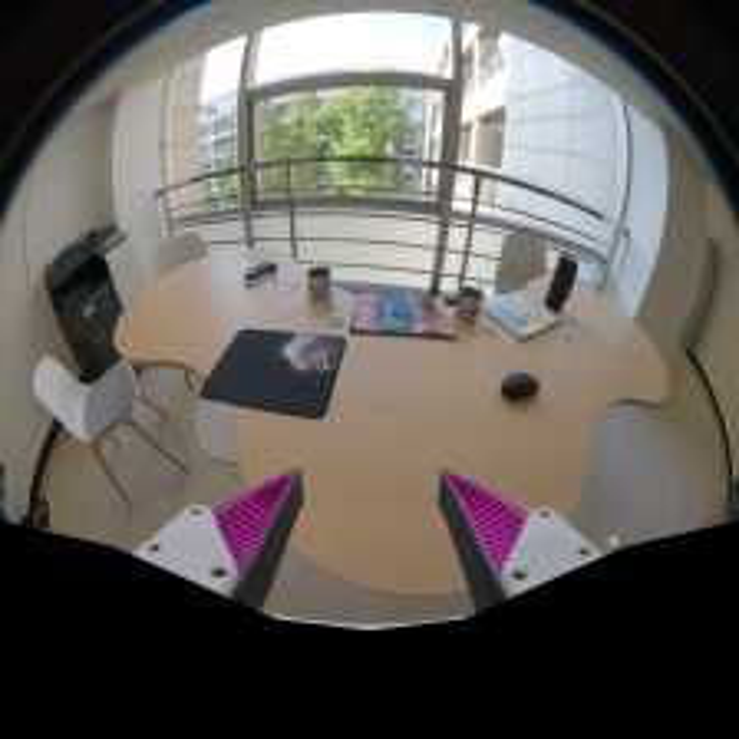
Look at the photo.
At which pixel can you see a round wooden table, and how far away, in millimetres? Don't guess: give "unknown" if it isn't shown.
397,447, 497 mm
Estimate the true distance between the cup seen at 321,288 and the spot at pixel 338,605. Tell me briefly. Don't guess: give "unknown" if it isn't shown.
Looks like 1115 mm.
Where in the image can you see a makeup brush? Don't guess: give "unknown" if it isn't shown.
unknown
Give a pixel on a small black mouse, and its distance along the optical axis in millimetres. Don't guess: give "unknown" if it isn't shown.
519,387, 568 mm
